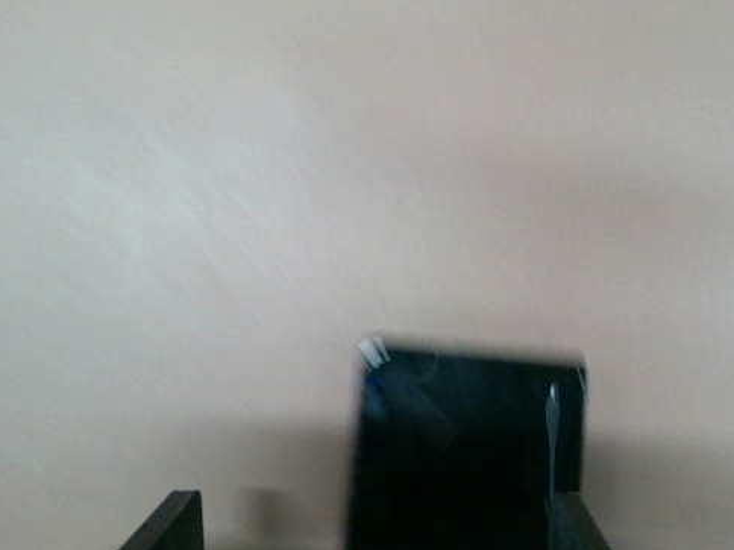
Figure out whether the point at (x=545, y=387) or the point at (x=150, y=70) is nearer the camera.
A: the point at (x=150, y=70)
B: the point at (x=545, y=387)
=> B
Q: distance between the point at (x=143, y=432) and the phone at (x=463, y=505)?
A: 35.6 inches
B: 16.9 inches
C: 3.8 inches
D: 8.0 inches
=> C
The phone at (x=463, y=505) — depth?
A: 3.7 inches
B: 6.1 inches
=> B
Determine whether the point at (x=214, y=162) is located at a distance greater than 4 inches from the camera.
A: No
B: Yes
=> B
I want to know how far the point at (x=78, y=514) is from the camera.
A: 3.4 inches
B: 1.7 inches
C: 14.3 inches
D: 7.0 inches
=> D
Is the point at (x=214, y=8) out past 4 inches from the camera?
A: Yes
B: No
=> A
I'd like the distance from the camera to the point at (x=143, y=432).
A: 1.5 inches
B: 3.3 inches
C: 7.1 inches
D: 0.7 inches
=> C
